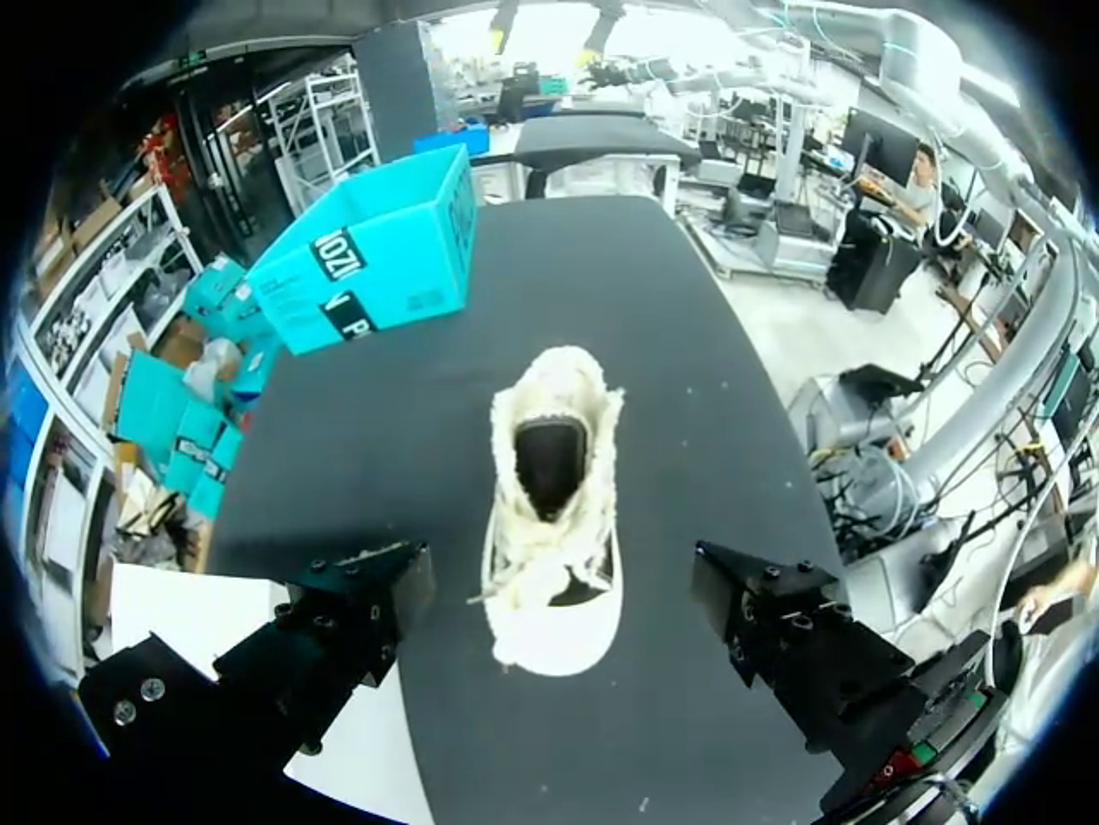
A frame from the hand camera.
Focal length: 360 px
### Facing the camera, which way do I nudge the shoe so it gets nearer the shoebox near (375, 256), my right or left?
right

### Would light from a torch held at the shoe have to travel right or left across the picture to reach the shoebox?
left

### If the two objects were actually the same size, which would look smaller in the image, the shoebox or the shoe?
the shoebox

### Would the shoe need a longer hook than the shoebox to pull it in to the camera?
no

